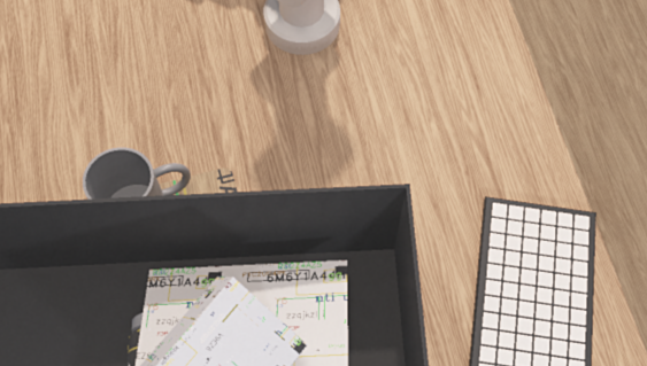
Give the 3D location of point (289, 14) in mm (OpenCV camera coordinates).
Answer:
(-42, -208, 1069)

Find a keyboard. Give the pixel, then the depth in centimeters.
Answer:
(531,333), 93.4 centimeters

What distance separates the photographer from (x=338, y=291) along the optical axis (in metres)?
0.885

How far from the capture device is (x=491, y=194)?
1024mm

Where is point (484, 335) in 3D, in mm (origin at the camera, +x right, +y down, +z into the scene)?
(174, 165, 933)

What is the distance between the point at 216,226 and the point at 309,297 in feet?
0.401

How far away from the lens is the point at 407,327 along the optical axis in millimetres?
892

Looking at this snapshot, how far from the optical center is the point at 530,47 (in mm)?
2099

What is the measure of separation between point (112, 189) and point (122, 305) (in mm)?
138

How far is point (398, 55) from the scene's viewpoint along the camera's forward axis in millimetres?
1109

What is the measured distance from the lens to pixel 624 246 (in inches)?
73.84

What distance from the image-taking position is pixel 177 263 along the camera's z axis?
3.234 ft

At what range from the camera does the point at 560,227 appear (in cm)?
99.0
